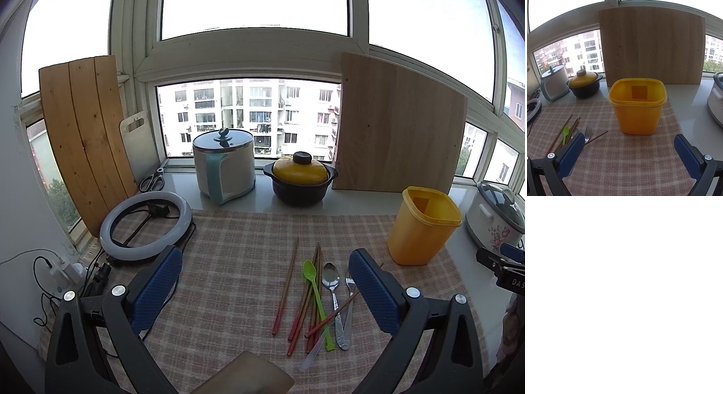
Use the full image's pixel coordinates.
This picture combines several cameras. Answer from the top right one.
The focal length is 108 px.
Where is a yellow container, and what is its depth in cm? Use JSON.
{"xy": [638, 106], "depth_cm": 23.0}
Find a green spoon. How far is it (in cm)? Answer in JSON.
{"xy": [565, 134], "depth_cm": 31.9}
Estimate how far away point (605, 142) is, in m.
0.309
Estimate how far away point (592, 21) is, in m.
0.400
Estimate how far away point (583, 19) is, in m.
0.390
